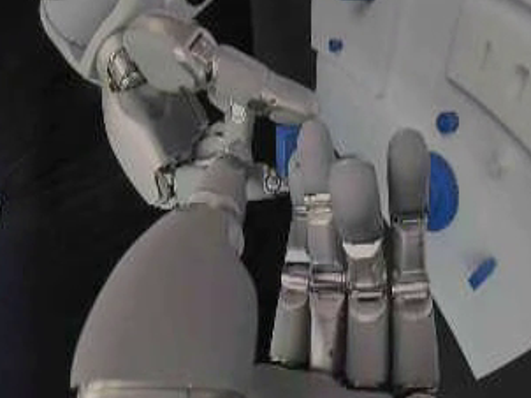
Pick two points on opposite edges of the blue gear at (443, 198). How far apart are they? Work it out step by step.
Actual size ≈ 4.8 cm
Opposite edges: (443, 159), (443, 229)
Size in the image = 229 - 159 = 70 px
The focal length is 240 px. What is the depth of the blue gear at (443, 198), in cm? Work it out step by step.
Distance from the camera = focal length * actual size / size in the image = 240 * 4.8 / 70 = 16.5 cm
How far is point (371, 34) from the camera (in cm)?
19.1
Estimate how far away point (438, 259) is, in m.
0.202
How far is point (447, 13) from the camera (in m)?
0.117
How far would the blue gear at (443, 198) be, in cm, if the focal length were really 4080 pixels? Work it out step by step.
Distance from the camera = focal length * actual size / size in the image = 4080 * 4.8 / 70 = 279.8 cm
